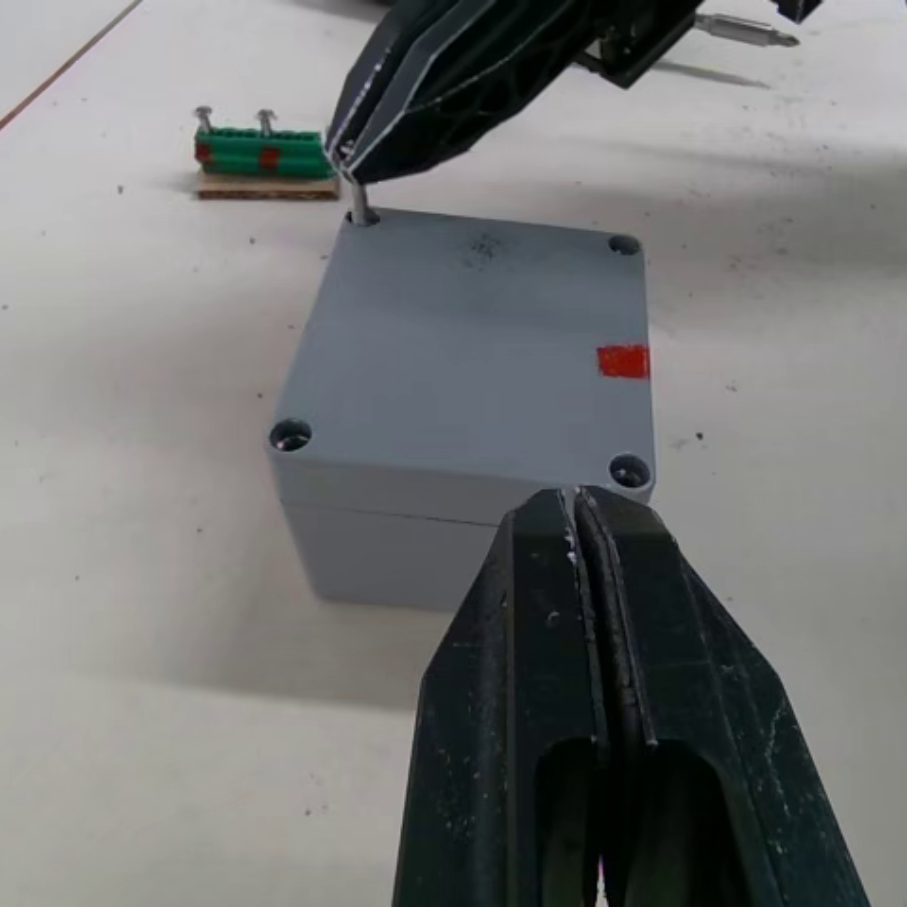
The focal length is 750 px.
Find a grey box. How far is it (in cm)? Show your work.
Pixel: (471, 369)
Edge pixels: (280, 397), (653, 431)
Size in pixels = √((653 − 280)² + (431 − 397)²) = 375 px
Physical size ≈ 6.9 cm
Depth = focal length × physical size ÷ size in pixels = 750 × 6.9 ÷ 375 = 13.8 cm
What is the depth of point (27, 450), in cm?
19.3
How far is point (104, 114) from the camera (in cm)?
29.3
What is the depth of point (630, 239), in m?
0.175
